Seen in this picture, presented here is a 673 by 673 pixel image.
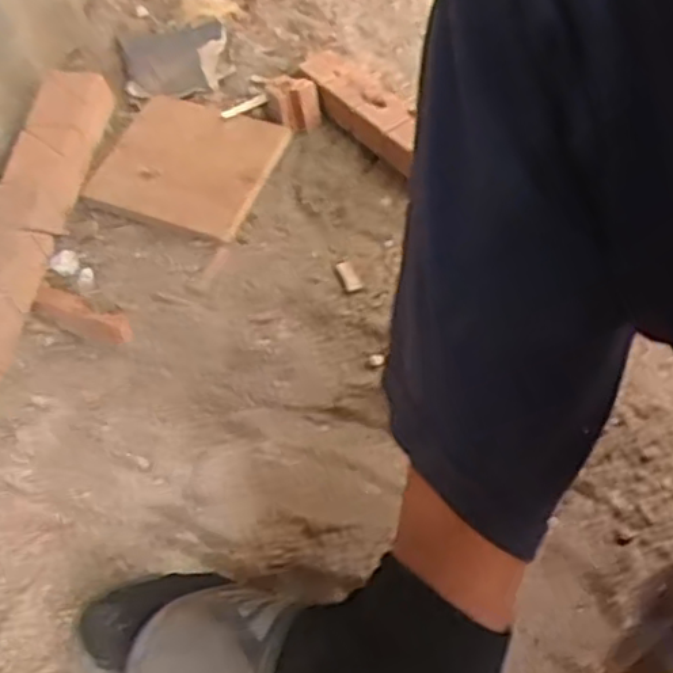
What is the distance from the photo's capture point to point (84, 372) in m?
0.652

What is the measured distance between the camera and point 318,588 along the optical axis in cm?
54.7

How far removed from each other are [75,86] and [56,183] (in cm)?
9.8

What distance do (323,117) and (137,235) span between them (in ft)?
0.610

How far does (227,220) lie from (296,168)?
0.260ft

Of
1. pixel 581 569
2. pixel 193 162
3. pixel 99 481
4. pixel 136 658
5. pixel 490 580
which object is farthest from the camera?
pixel 193 162

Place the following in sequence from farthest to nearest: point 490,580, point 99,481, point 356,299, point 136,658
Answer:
point 356,299, point 99,481, point 136,658, point 490,580

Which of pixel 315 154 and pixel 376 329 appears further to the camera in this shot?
pixel 315 154

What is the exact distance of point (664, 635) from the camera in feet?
0.822

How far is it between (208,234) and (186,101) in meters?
0.148

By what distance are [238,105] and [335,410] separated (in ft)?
1.023

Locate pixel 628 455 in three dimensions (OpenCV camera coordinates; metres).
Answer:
(0.190, 0.077, 0.550)

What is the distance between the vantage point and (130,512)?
1.944 ft

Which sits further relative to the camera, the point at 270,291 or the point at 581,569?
the point at 270,291

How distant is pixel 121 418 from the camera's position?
628mm

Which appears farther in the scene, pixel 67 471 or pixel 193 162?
pixel 193 162

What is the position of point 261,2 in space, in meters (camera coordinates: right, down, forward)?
(-0.073, -0.329, 0.849)

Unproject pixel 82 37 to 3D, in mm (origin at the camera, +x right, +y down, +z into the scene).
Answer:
(-241, -285, 835)

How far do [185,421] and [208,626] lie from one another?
0.201 meters

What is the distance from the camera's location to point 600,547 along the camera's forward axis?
1.716 feet

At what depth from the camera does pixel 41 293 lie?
2.227 ft

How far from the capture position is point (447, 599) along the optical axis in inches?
16.29

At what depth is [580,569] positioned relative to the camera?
0.520 metres
